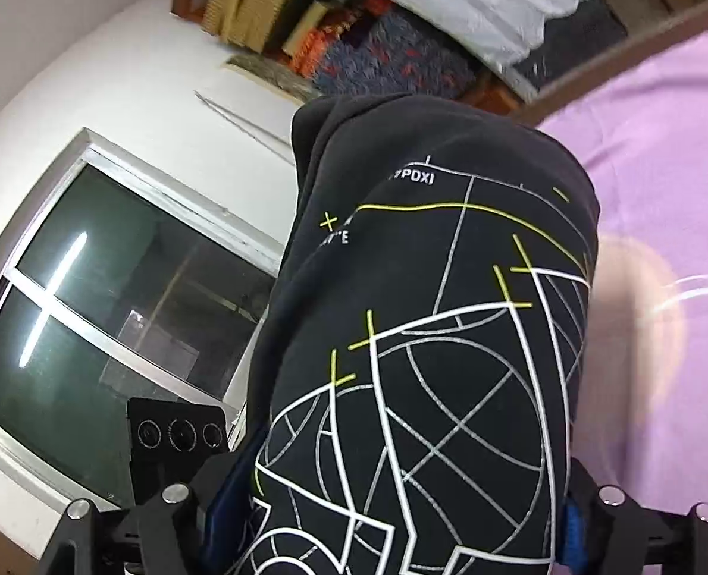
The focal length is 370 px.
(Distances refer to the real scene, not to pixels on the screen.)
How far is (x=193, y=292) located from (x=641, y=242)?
1279 mm

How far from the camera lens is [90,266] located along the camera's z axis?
3.474 feet

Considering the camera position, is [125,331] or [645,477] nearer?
[645,477]

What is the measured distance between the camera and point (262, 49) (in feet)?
4.143

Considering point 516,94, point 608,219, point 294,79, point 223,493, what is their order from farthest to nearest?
point 294,79 > point 516,94 > point 608,219 > point 223,493

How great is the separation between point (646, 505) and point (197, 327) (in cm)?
128.1

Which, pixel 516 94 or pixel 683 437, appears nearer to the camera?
pixel 683 437

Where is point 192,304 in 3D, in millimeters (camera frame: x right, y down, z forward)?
(-571, 48, 1201)

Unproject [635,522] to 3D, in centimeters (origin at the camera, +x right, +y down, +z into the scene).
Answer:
(6.3, 5.2, 5.1)

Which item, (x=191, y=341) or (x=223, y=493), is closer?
(x=223, y=493)

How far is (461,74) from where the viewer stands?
3.549 ft

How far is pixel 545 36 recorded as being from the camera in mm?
773

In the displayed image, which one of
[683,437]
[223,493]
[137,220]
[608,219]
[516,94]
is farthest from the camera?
[137,220]

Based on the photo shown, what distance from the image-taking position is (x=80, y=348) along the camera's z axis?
989 mm

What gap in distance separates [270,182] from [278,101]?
1.180 ft

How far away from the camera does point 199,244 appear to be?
125.0 cm

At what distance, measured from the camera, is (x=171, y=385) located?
3.515 ft

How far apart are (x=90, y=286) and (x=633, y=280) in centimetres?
140.6

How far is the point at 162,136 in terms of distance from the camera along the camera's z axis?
115.8cm

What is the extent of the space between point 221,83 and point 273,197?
1.809 ft

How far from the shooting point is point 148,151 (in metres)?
1.136

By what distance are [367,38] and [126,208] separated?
1058mm

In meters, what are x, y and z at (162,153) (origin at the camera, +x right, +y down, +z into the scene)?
(-0.712, -0.508, 1.154)
